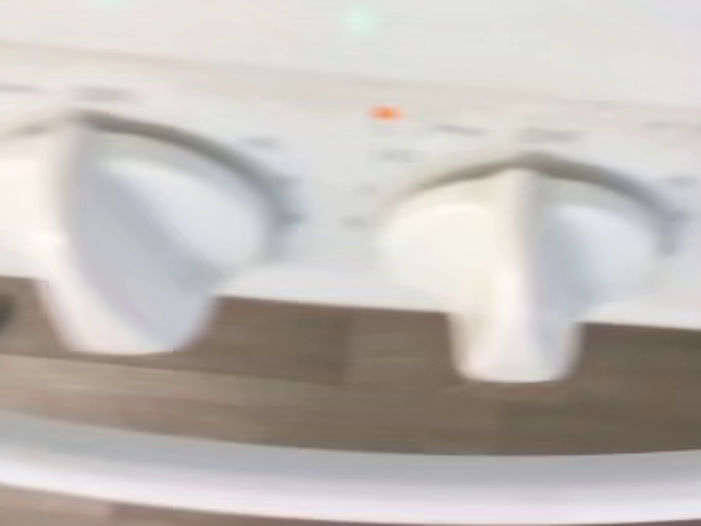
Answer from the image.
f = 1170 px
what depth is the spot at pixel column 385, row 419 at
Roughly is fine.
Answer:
1095mm
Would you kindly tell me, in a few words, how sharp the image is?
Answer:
Quite blurry
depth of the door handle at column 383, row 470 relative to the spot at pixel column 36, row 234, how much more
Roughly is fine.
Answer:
111mm
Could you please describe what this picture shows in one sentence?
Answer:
Two white control knobs stick out from a white panel, which looks like the front of a stove, with a curved white bar below them and a brown surface behind.
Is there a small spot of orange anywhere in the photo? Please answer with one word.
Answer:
Yes
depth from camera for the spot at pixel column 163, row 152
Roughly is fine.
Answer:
189mm
